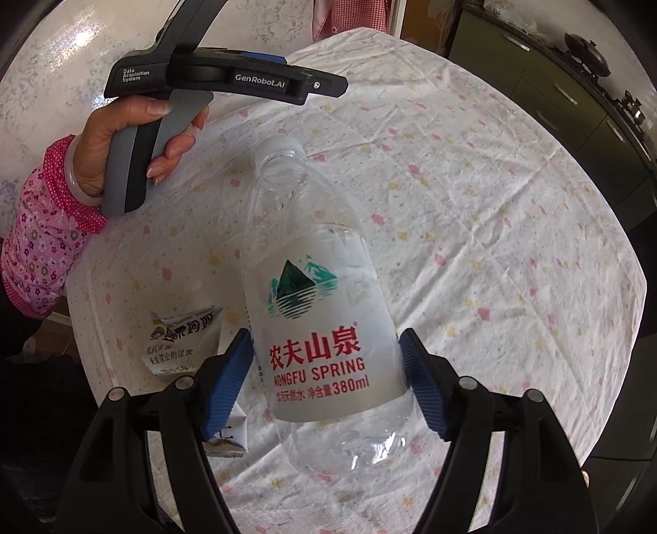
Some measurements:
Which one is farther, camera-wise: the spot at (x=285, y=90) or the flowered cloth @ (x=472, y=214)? the flowered cloth @ (x=472, y=214)
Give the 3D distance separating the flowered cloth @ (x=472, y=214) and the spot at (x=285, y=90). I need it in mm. 160 millimetres
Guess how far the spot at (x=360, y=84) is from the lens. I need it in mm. 227 millimetres
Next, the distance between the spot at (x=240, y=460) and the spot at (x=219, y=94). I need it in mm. 350 millimetres
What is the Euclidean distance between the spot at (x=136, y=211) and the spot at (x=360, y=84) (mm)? 265 millimetres
